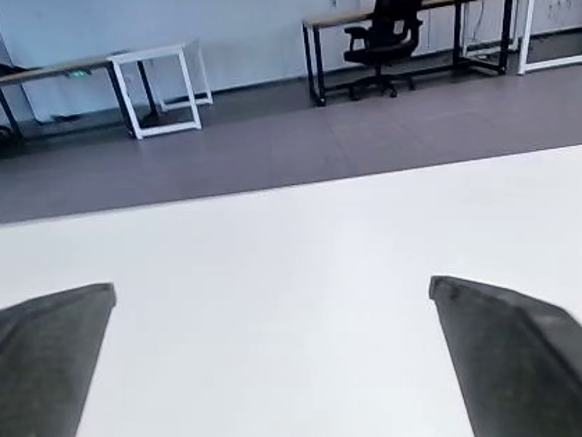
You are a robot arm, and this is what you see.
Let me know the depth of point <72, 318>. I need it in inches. 3.2 in.
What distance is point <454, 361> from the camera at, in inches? The camera is 3.5 in from point <454, 361>.
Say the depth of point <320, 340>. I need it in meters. About 0.209 m from the camera.
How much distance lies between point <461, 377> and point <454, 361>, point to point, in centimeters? I'd say 0.4 cm.
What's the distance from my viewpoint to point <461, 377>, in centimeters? About 8.5 cm.
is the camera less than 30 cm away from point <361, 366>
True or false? True
